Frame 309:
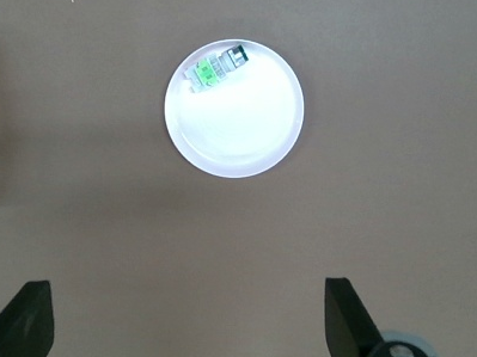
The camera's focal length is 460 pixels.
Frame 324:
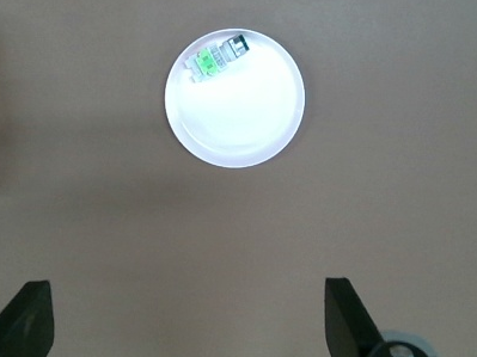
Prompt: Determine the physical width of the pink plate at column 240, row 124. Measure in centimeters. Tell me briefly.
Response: That'd be about 18.6 cm.

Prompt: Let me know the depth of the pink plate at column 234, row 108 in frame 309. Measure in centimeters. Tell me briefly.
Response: Estimated at 62.9 cm.

